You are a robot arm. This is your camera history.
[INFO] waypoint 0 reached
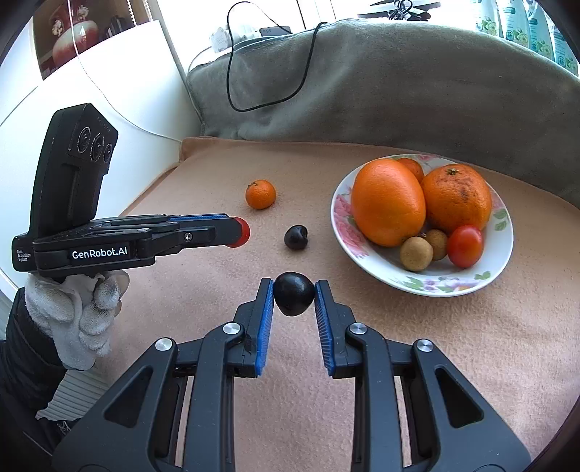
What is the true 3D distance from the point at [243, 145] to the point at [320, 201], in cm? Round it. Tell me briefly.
Around 25 cm, point to point.

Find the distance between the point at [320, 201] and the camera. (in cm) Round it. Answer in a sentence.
It's roughly 26 cm from the lens.

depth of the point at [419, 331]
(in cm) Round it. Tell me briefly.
About 13 cm from the camera.

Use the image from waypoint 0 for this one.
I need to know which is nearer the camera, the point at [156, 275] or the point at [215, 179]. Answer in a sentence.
The point at [156, 275] is in front.

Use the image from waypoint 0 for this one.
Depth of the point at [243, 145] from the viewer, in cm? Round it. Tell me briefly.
Around 42 cm.

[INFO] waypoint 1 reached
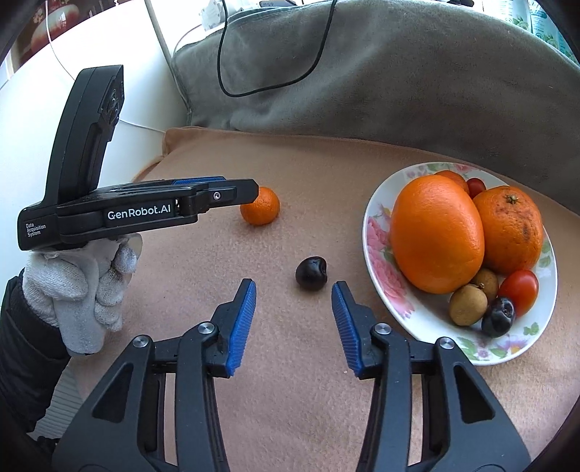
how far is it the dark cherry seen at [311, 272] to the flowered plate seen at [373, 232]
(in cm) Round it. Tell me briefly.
Roughly 5 cm in a straight line.

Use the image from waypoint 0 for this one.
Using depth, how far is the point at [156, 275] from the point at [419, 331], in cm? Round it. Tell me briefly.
Approximately 28 cm.

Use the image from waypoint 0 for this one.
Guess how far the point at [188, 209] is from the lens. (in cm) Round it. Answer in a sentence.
I'd say 32 cm.

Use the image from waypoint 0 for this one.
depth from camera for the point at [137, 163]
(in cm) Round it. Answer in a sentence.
The point at [137, 163] sits about 39 cm away.

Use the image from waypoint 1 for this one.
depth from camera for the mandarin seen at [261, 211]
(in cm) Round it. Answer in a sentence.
The camera is 20 cm from the mandarin seen at [261, 211].

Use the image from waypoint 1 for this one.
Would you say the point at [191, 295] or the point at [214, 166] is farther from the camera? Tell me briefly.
the point at [214, 166]

